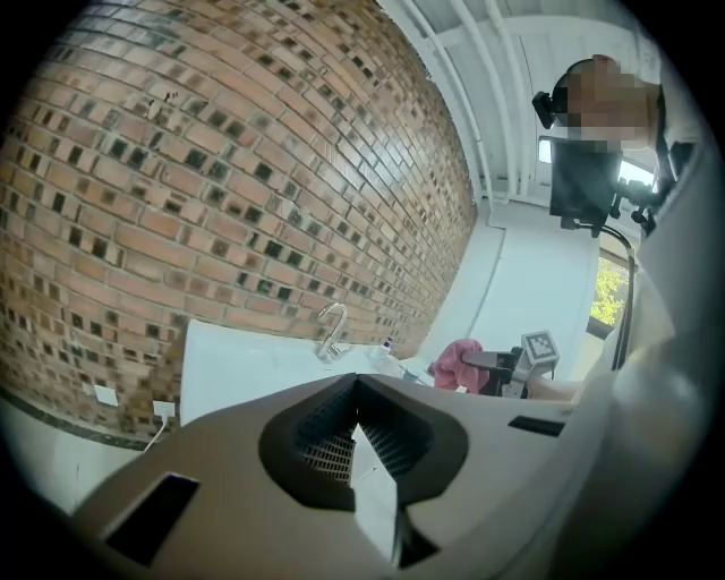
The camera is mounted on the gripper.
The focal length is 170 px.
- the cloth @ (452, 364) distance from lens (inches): 12.2
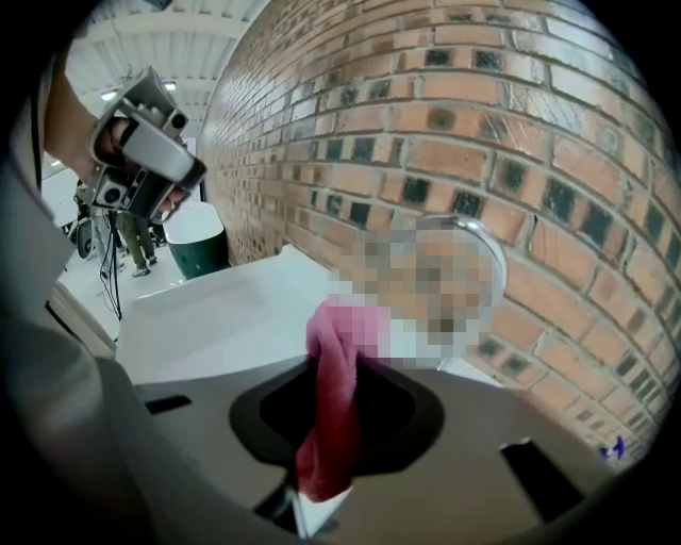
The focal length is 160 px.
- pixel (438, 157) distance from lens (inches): 7.2
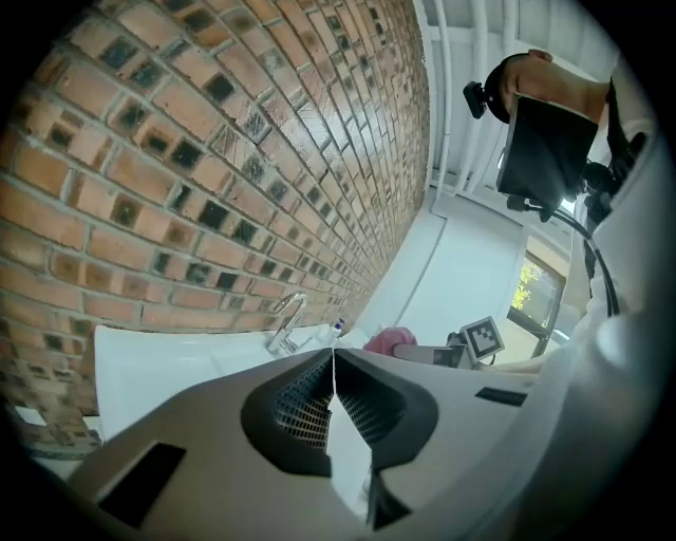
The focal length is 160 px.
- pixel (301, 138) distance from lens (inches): 11.8
